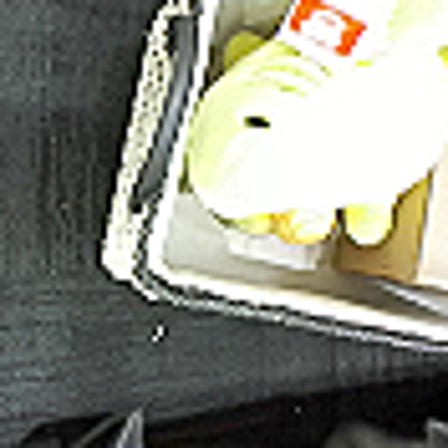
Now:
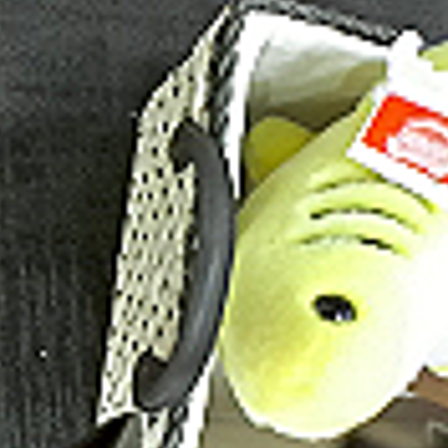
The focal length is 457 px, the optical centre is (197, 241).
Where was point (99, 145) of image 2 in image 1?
[116, 53]
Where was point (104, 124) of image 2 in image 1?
[121, 38]
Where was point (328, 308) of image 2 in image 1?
[254, 126]
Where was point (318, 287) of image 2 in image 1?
[247, 109]
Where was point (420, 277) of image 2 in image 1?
[313, 111]
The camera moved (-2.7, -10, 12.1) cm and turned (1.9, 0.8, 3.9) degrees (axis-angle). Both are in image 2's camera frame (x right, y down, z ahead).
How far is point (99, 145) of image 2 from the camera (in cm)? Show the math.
Match in image 1: (116, 53)
Lens distortion: small
With the camera's turn undone = (116, 53) rotated by (-1.9, -0.8, -3.9) degrees = (99, 76)
Disparity in y = 76 - 145 = -69 px
Pixels from centre = 76 - 241 = -165 px
Depth = (focal length * move down - pixels from centre * move ahead) / disparity = (457 * (-10) - (-165) * 12.1) / (-69) = (-4570 - (-1996.5)) / (-69) = -2573.5 / (-69) = 37.3 cm
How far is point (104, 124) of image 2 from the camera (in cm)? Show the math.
Match in image 1: (121, 38)
Lens distortion: small
With the camera's turn undone = (121, 38) rotated by (-1.9, -0.8, -3.9) degrees = (103, 61)
Disparity in y = 61 - 124 = -63 px
Pixels from centre = 61 - 241 = -180 px
Depth = (focal length * move down - pixels from centre * move ahead) / disparity = (457 * (-10) - (-180) * 12.1) / (-63) = (-4570 - (-2178)) / (-63) = -2392 / (-63) = 38.0 cm
